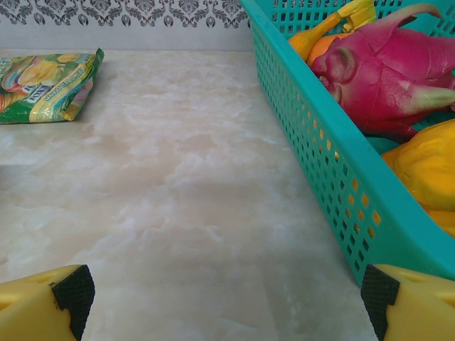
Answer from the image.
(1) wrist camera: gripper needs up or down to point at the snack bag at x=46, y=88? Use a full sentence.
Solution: Judging by the wrist camera, the tool tip reaches alignment with the snack bag by moving up.
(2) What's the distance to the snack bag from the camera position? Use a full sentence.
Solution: From where the picture was taken, the snack bag is about 285 mm away.
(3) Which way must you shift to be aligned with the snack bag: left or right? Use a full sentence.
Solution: To reach the snack bag, the hand has to go left.
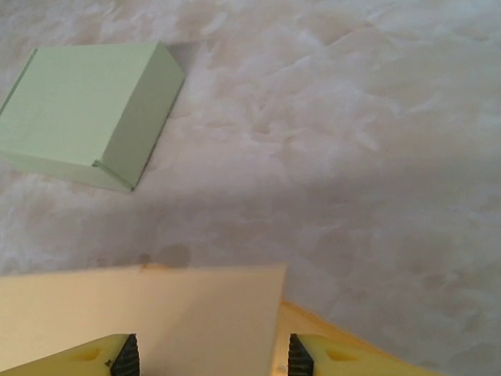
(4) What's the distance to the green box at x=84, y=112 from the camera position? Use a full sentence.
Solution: From where the picture was taken, the green box at x=84, y=112 is about 300 mm away.
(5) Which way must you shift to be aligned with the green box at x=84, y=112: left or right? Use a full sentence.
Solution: To reach the green box at x=84, y=112, the hand has to go left.
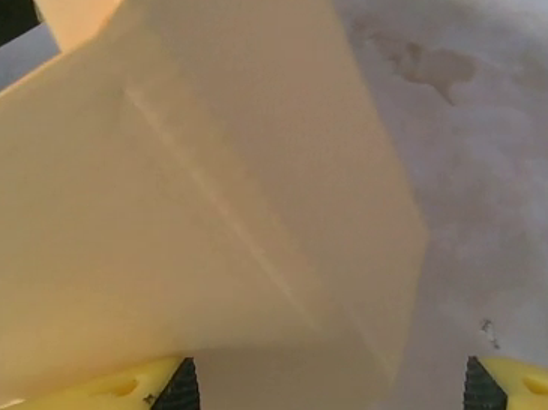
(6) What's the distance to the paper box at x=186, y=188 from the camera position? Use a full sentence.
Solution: From where the picture was taken, the paper box at x=186, y=188 is about 76 mm away.
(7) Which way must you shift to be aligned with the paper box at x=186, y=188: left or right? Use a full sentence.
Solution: To reach the paper box at x=186, y=188, the hand has to go left.
